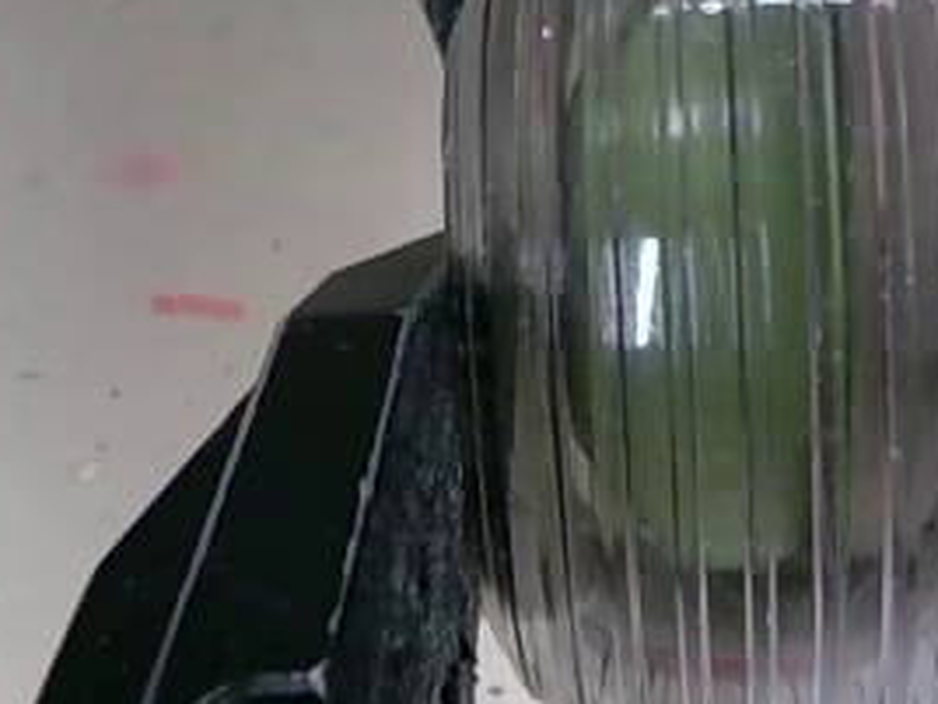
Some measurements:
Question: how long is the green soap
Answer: My estimate is 34 mm.

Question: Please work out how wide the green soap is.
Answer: 16 mm, roughly.

